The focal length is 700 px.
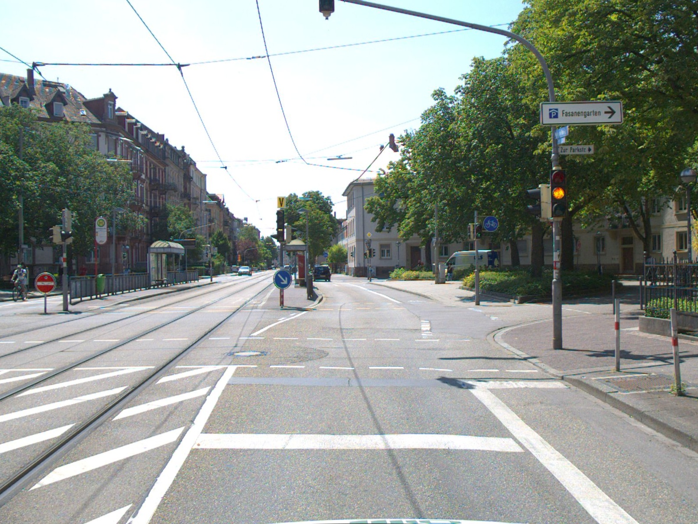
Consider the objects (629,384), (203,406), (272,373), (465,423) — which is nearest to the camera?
(465,423)

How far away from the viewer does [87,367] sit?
36.1 feet

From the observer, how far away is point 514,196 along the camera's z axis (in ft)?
118

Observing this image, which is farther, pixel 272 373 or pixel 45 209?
pixel 45 209

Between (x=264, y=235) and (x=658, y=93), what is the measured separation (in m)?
13.3

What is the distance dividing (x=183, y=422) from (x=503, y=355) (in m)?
7.17

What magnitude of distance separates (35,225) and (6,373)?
43.2 m

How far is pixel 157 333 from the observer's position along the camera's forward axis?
1695 centimetres

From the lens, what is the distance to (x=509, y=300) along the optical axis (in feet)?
95.5

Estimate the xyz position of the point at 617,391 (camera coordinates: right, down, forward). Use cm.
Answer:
(317, 146, 823)

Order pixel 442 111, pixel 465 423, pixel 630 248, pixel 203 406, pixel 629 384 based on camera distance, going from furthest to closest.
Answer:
pixel 630 248 > pixel 442 111 > pixel 629 384 > pixel 203 406 > pixel 465 423

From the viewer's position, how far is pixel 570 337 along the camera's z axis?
14.5m

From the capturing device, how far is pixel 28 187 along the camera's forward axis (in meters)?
43.0

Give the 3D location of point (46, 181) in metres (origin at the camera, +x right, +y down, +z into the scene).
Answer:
(-20.80, -5.26, 49.02)

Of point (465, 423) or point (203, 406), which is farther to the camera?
point (203, 406)

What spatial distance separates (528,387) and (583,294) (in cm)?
2377

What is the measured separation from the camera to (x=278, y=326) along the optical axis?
60.2 feet

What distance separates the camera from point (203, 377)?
9.64 meters

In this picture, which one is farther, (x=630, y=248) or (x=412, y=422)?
(x=630, y=248)

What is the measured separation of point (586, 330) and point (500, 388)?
763 cm

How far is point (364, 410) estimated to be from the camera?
7.54m

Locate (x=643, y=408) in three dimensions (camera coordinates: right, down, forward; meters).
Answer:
(3.12, 1.48, 7.37)

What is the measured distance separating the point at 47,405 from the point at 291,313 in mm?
16459
